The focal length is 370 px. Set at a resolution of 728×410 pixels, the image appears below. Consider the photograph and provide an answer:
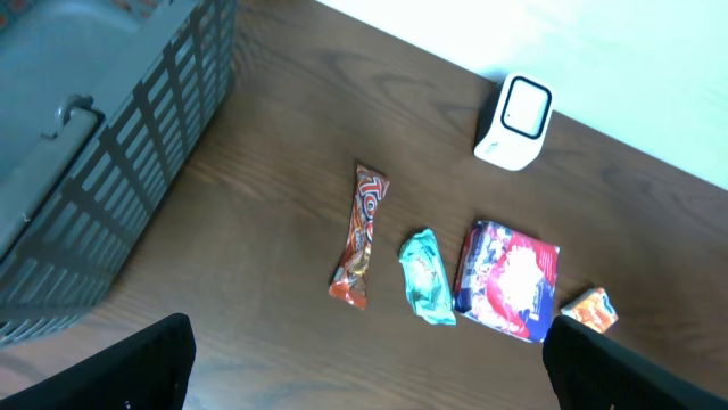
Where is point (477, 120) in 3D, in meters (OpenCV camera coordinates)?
(0.182, -0.139, 0.604)

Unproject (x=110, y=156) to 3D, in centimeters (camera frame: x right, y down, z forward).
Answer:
(-15.9, -3.0, 22.8)

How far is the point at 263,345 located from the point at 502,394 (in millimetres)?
311

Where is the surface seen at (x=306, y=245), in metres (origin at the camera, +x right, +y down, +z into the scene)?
(-0.074, 0.050, 0.463)

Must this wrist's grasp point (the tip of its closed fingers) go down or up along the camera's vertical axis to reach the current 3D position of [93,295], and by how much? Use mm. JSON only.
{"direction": "down", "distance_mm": 48}

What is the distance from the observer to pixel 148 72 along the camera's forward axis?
23.1cm

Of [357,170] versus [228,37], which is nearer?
[228,37]

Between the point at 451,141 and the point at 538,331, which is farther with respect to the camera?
the point at 451,141

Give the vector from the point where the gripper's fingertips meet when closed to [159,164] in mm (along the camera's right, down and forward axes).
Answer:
(-185, -70, 235)

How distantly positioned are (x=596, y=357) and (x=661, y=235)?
72.8 cm

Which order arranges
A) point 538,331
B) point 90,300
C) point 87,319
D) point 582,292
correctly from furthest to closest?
1. point 582,292
2. point 538,331
3. point 87,319
4. point 90,300

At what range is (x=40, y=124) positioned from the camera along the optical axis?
0.410m

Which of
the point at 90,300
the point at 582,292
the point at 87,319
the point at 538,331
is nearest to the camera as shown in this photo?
the point at 90,300

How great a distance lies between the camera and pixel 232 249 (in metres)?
0.436

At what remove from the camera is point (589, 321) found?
0.507 metres

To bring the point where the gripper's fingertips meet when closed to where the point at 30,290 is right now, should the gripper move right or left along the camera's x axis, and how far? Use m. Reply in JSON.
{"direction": "left", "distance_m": 0.199}

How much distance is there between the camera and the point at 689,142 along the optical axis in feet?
2.087

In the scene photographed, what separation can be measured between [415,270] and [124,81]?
0.359m

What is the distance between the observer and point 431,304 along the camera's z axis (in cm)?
45.2

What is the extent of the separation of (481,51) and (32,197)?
1.926 ft

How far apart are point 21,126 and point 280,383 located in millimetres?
402

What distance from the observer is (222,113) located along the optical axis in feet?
1.590

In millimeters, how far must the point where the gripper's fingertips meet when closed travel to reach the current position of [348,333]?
370

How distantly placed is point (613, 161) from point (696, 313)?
28.1 centimetres

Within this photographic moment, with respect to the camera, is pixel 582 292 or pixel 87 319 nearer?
pixel 87 319

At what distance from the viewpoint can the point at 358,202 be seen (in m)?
0.477

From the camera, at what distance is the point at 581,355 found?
8.0 centimetres
